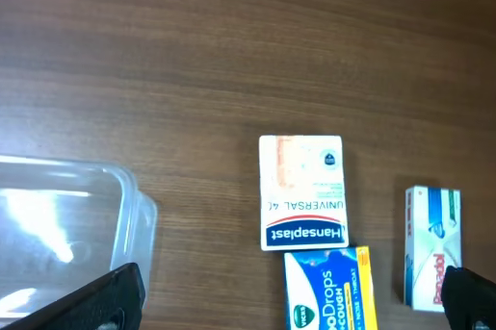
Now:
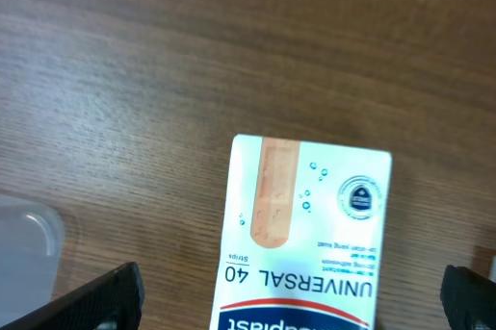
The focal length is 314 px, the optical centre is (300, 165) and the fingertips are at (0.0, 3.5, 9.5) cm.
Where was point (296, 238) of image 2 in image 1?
[301, 183]
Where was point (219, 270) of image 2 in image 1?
[262, 205]
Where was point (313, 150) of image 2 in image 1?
[302, 139]
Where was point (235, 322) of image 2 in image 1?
[275, 232]
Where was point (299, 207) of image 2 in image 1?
[299, 167]
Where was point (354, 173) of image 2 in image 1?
[324, 147]
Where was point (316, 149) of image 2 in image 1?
[303, 138]
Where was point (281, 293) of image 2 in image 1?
[297, 212]
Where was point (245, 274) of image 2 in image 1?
[276, 205]
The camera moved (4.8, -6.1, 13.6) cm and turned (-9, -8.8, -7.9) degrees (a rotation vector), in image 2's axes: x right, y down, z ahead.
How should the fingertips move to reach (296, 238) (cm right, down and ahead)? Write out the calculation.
Match in image 1: (301, 183)
Lens distortion: small
Without the rotation = (301, 183) rotated by (9, 8.8, 7.9) degrees = (351, 137)
Parallax in y = 137 - 238 = -101 px
Pixels from centre = 137 - 165 = -28 px
Depth = (focal length * move down - pixels from centre * move ahead) / parallax = (314 * (-6.1) - (-28) * 13.6) / (-101) = (-1915.4 - (-380.8)) / (-101) = -1534.6 / (-101) = 15.2 cm
Right of the camera = (x - centre x) * depth / focal length = (296 - 300) * 15.2 / 314 = -0.2 cm
Down from the camera = (y - centre y) * depth / focal length = (238 - 165) * 15.2 / 314 = 3.5 cm
From the fingertips = (right, down, depth) - fingertips = (-0.2, 3.5, 15.2) - (0.0, 3.5, 9.5) = (-0.2, 0.0, 5.7) cm
Would the fingertips close on that exact spot? no
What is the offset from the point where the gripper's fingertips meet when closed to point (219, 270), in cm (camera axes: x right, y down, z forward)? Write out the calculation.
Match in image 1: (262, 205)
Lens distortion: small
Without the rotation = (262, 205) rotated by (9, 8.8, 7.9) degrees = (309, 153)
Parallax in y = 153 - 270 = -117 px
Pixels from centre = 153 - 165 = -12 px
Depth = (focal length * move down - pixels from centre * move ahead) / parallax = (314 * (-6.1) - (-12) * 13.6) / (-117) = (-1915.4 - (-163.2)) / (-117) = -1752.2 / (-117) = 15.0 cm
Right of the camera = (x - centre x) * depth / focal length = (219 - 300) * 15.0 / 314 = -3.9 cm
Down from the camera = (y - centre y) * depth / focal length = (270 - 165) * 15.0 / 314 = 5.0 cm
From the fingertips = (right, down, depth) - fingertips = (-3.9, 5.0, 15.0) - (0.0, 3.5, 9.5) = (-3.9, 1.5, 5.5) cm
Would the fingertips close on that exact spot? no
